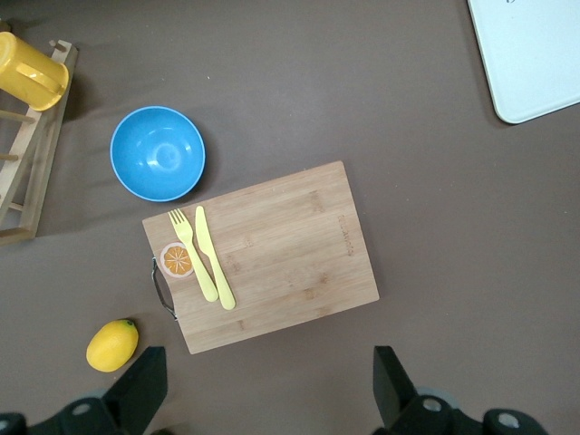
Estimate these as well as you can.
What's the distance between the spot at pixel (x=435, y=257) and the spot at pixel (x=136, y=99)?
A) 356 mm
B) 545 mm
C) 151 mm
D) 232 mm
B)
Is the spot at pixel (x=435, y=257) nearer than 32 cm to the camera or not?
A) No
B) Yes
A)
